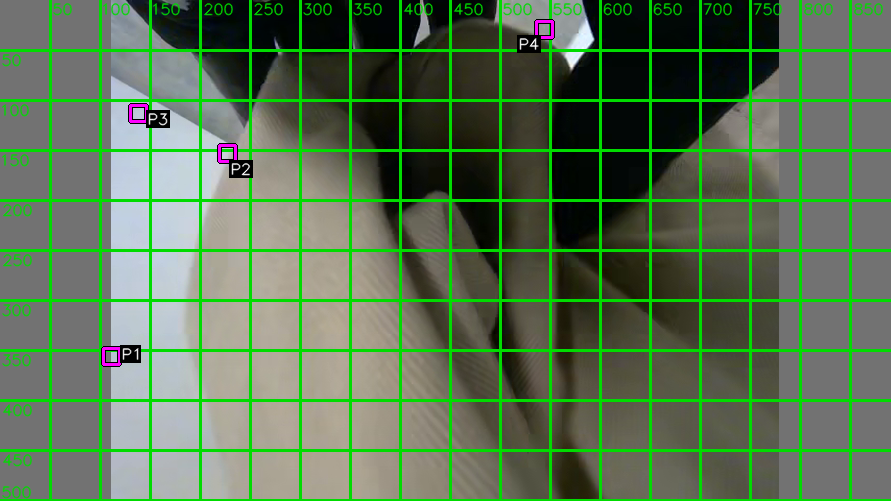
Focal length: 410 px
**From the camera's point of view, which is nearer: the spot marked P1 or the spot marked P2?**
the spot marked P1

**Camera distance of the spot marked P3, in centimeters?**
about 44.2 cm

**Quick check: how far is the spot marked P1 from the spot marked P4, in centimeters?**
about 55.9 cm

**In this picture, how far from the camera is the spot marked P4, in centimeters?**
about 49.2 cm

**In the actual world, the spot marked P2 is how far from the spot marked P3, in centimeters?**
about 9.6 cm

